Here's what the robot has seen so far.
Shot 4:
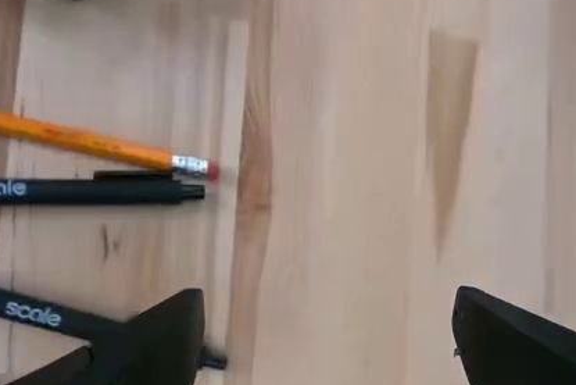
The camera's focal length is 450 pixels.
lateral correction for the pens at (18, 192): left
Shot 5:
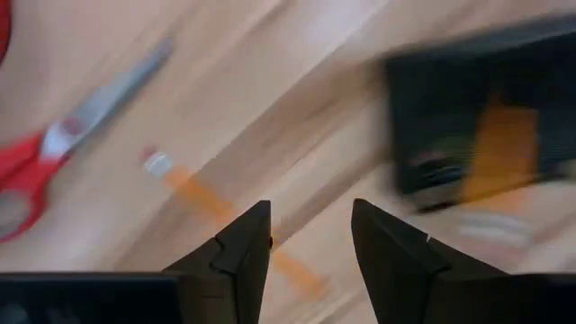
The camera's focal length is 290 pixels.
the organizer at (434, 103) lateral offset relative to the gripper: right: 9.0 centimetres
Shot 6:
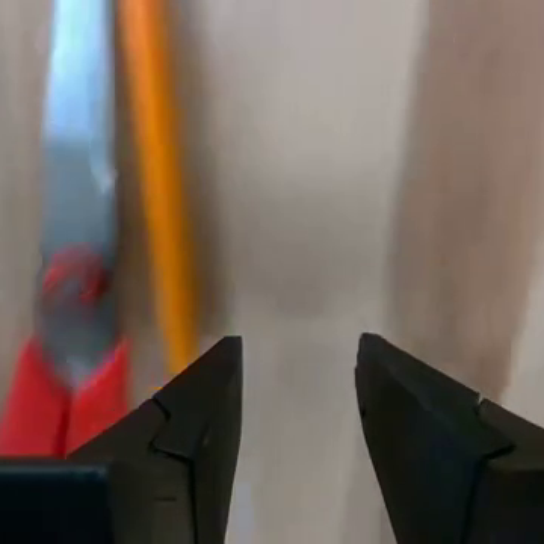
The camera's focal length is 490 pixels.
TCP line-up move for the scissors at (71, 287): left: 4.9 centimetres and up: 1.9 centimetres
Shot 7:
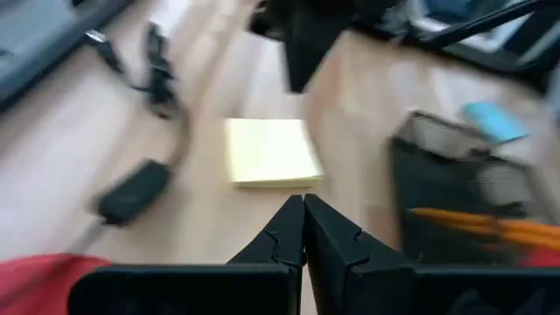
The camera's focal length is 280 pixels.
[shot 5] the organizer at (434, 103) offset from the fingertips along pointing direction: 10.8 centimetres
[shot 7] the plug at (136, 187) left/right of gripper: left
